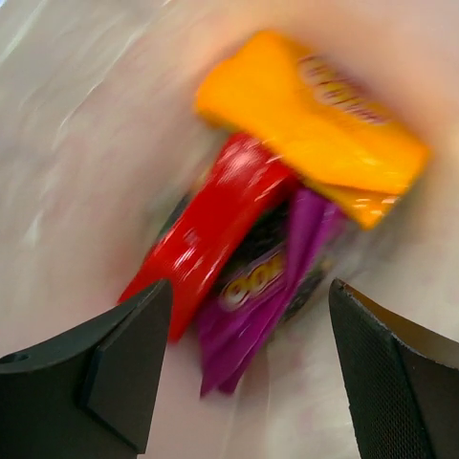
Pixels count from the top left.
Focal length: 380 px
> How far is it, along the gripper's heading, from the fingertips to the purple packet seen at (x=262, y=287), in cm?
5.1 cm.
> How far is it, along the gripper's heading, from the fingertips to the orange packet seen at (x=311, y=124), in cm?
10.4 cm.
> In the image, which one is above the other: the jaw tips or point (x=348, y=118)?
Point (x=348, y=118).
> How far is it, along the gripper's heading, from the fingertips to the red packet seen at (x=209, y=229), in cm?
6.8 cm.
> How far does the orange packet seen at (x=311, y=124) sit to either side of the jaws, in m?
Right: 0.035 m.
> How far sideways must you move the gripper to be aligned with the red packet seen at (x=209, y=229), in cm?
Left: 2.4 cm.
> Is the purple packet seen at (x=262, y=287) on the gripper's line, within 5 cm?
No.
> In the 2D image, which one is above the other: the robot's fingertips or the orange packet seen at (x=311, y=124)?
The orange packet seen at (x=311, y=124).
